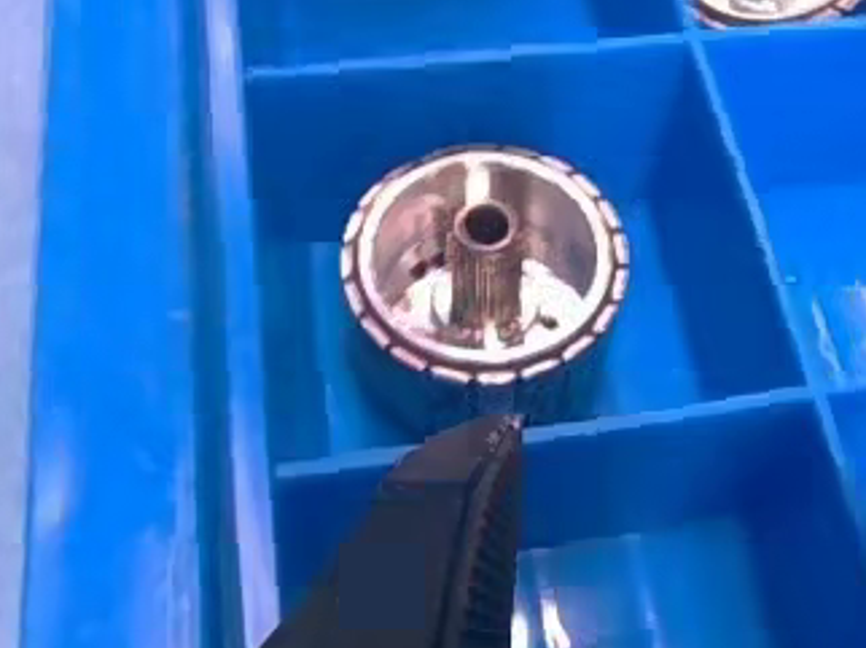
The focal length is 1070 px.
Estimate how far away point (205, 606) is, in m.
0.09
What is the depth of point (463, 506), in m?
0.08
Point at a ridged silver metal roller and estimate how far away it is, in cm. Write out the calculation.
Location: (485, 267)
Opposite edges: (346, 297), (627, 273)
Apparent size = √((627 - 346)² + (297 - 273)²) = 282 px
Actual size ≈ 3.4 cm
Distance from the camera = focal length × actual size / apparent size = 1070 × 3.4 / 282 = 12.9 cm
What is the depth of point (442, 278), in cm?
13.5
